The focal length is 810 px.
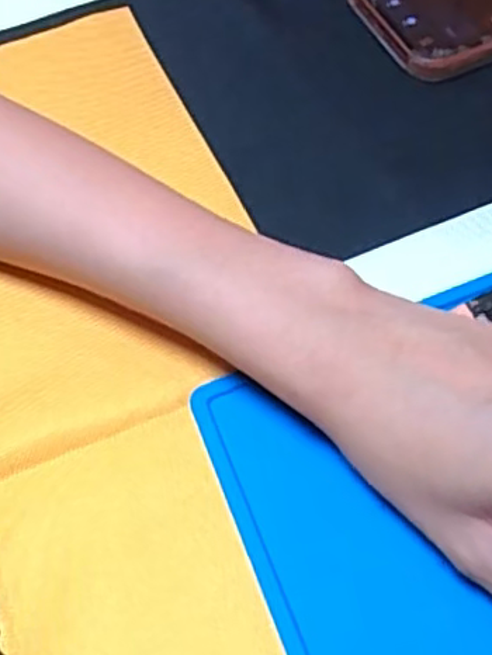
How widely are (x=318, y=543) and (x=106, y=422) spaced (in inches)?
3.24

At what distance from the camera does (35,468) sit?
275 millimetres

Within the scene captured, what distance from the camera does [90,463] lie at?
0.28m

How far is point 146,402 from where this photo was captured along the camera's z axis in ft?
0.93

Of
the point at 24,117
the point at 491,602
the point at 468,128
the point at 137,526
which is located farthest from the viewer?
the point at 468,128

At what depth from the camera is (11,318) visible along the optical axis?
1.018 feet

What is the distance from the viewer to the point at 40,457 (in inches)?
10.90

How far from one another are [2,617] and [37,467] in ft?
0.15

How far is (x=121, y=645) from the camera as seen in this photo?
24.5 cm

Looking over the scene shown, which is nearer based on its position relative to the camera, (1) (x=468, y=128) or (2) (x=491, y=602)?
(2) (x=491, y=602)

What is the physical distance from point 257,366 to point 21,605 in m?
0.10

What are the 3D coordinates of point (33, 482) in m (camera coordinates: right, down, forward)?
(-0.070, 0.050, 0.273)

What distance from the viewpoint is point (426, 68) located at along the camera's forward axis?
351mm

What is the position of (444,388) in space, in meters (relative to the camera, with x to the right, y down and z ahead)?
(0.055, 0.017, 0.222)

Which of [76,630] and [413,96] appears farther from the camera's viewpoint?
[413,96]

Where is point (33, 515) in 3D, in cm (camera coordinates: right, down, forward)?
(-6.8, 6.0, 26.8)

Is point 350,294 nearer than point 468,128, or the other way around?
point 350,294

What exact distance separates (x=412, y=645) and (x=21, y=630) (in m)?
0.12

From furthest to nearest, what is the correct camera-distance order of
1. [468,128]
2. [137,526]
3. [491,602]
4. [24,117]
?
[468,128], [24,117], [137,526], [491,602]

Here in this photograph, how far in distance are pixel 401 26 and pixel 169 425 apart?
216mm

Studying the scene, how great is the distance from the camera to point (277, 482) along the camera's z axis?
26.5 centimetres

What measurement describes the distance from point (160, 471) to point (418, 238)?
0.13 metres

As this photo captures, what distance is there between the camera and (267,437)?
271 mm
